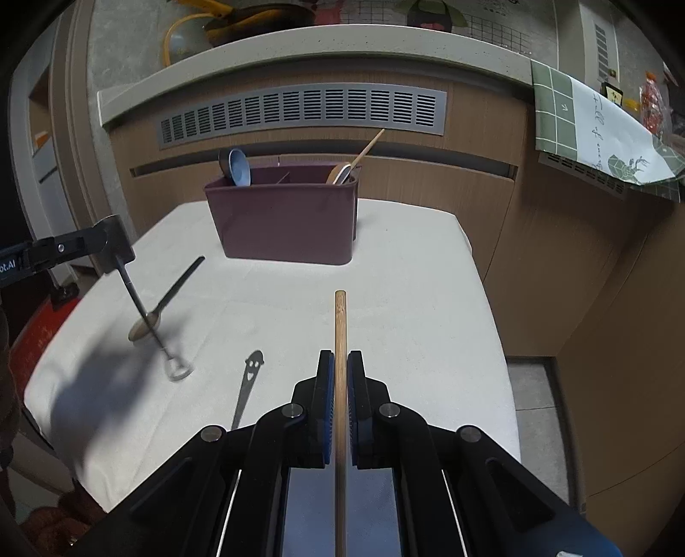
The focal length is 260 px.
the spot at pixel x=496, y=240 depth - 463 millimetres
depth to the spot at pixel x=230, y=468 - 61 millimetres
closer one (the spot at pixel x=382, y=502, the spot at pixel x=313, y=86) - The spot at pixel x=382, y=502
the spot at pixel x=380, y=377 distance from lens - 210 millimetres
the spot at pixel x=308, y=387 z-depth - 94 millimetres
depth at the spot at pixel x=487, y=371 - 206 millimetres
